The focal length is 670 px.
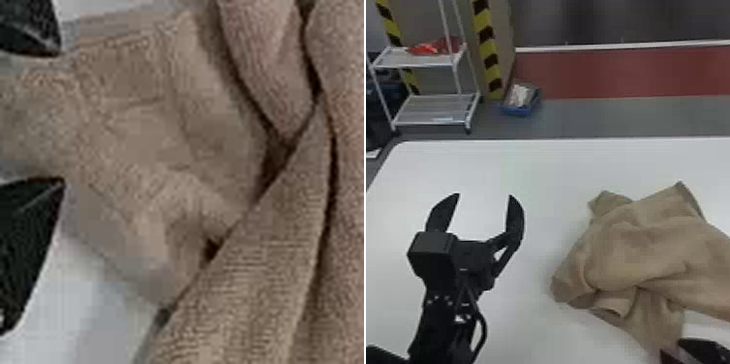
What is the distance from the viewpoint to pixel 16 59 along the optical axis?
216mm

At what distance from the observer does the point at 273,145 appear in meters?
0.28

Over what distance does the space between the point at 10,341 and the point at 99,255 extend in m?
0.04

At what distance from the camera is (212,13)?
265 mm

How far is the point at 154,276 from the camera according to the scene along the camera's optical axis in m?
0.23

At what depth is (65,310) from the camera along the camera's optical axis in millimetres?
218

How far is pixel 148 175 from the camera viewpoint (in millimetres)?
234

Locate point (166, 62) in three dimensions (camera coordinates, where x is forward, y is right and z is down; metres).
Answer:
(0.243, -0.005, -0.044)

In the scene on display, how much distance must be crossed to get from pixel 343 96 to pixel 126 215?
9.8cm

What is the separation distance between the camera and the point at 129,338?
0.23m

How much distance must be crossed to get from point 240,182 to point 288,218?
0.03m

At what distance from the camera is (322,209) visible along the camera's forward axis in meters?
0.25

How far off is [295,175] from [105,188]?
0.240 feet

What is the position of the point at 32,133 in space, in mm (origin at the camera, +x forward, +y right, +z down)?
(212, -45, -15)

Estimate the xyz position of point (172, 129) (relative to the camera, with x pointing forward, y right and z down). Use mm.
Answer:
(250, -3, -20)

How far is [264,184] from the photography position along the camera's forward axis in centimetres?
27.4
